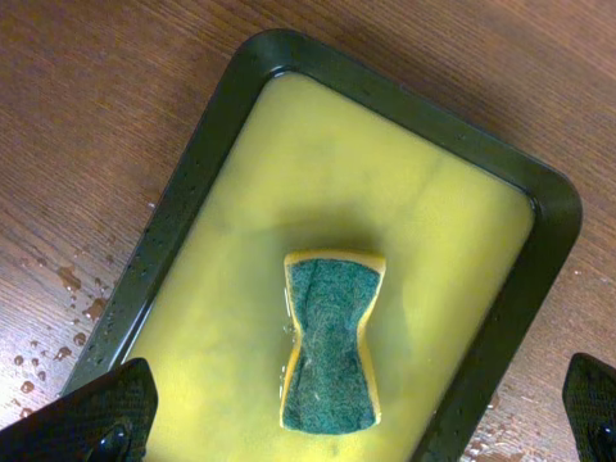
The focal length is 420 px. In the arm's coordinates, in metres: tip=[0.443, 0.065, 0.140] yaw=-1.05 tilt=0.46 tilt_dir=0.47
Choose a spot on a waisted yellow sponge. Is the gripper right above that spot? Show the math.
Waisted yellow sponge: pixel (331, 340)
Going straight down, the gripper lands at: (355, 299)
Gap right in the picture ≈ -0.012 m
Gap up in the picture ≈ -0.021 m
Picture right, in the arm's axes = (cos(yaw), sin(yaw)) = (cos(-1.05), sin(-1.05)) = (0.498, -0.867)
Picture up, in the arm's axes = (-sin(yaw), cos(yaw)) = (0.867, 0.498)
Move = gap right · picture right + gap up · picture up = -0.012 · (0.498, -0.867) + (-0.021) · (0.867, 0.498) = (-0.024, 0.000) m
New position = tip + move = (0.443, 0.065) + (-0.024, 0.000) = (0.419, 0.065) m
Length of the move = √((-0.024)² + 0.000²) = 0.024 m
Lined up (within 0.02 m)? 0.024 ≥ 0.02, so no
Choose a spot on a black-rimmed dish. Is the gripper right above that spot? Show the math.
Black-rimmed dish: pixel (195, 193)
Going straight down, the gripper lands at: (355, 299)
Gap right in the picture ≈ -0.085 m
Gap up in the picture ≈ 0.055 m
Picture right, in the arm's axes = (cos(yaw), sin(yaw)) = (cos(-1.05), sin(-1.05)) = (0.498, -0.867)
Picture up, in the arm's axes = (-sin(yaw), cos(yaw)) = (0.867, 0.498)
Move = gap right · picture right + gap up · picture up = -0.085 · (0.498, -0.867) + 0.055 · (0.867, 0.498) = (0.005, 0.101) m
New position = tip + move = (0.443, 0.065) + (0.005, 0.101) = (0.448, 0.166) m
Length of the move = √(0.005² + 0.101²) = 0.101 m
Lined up (within 0.02 m)? 0.101 ≥ 0.02, so no
